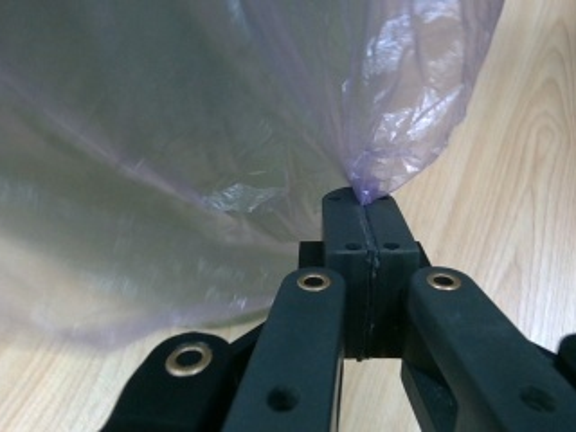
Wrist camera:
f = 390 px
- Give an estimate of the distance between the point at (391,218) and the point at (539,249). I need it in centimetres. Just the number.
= 14.3
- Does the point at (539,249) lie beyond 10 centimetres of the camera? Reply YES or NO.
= YES.
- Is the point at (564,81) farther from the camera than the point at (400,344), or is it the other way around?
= point at (564,81)
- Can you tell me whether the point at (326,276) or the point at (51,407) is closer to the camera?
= point at (326,276)
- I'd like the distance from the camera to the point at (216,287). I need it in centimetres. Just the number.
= 21.2
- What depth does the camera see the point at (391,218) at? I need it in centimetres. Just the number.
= 9.7
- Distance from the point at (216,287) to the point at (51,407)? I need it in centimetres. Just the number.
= 9.5
